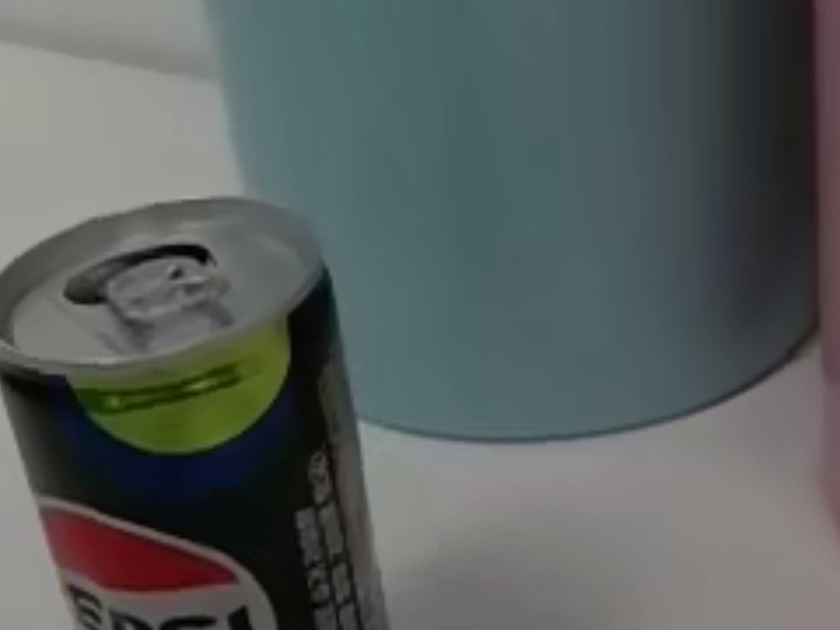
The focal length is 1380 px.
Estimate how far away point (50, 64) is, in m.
0.687
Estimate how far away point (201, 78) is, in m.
0.623
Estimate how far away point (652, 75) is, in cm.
28.2
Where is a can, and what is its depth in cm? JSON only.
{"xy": [187, 435], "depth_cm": 18.6}
